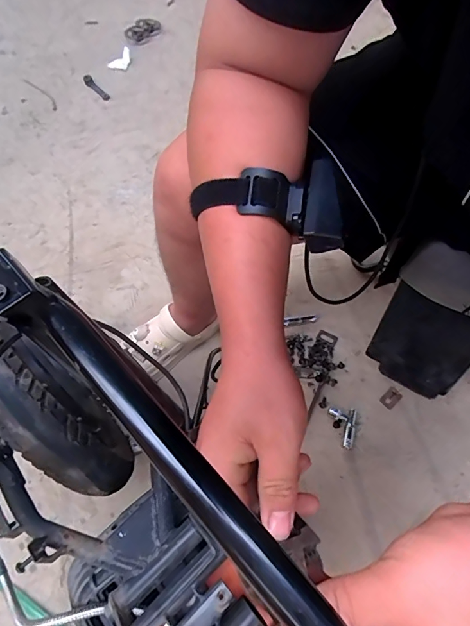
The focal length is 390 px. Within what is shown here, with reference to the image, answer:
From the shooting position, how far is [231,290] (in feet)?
0.930

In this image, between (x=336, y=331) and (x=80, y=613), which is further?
(x=336, y=331)

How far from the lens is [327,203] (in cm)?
29.7

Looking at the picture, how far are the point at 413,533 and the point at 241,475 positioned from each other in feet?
0.332

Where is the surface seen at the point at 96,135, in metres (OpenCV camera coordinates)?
(-0.414, -0.533, 1.156)

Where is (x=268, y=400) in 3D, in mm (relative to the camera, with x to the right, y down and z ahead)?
(21, 57, 250)

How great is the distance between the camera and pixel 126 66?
1.277 m

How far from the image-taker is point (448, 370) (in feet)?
2.176

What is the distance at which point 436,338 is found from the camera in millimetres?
654

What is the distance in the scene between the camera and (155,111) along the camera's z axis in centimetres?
116.1

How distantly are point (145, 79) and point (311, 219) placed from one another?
4.049 ft

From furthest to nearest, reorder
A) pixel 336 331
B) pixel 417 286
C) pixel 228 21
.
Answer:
pixel 336 331, pixel 417 286, pixel 228 21

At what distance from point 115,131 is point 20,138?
10.62 inches

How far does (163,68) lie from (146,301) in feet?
2.826

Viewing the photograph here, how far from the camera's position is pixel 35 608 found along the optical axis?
655mm

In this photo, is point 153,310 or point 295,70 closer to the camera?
point 295,70

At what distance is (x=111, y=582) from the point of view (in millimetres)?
479

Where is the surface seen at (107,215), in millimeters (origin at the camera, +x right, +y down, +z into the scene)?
(-336, -258, 1017)

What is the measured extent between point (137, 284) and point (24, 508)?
54.3cm

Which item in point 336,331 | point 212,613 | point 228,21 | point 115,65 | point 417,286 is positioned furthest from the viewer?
point 115,65

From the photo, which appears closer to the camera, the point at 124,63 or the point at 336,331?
the point at 336,331

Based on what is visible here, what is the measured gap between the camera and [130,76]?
1.267 metres

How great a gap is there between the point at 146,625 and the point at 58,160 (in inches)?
43.65
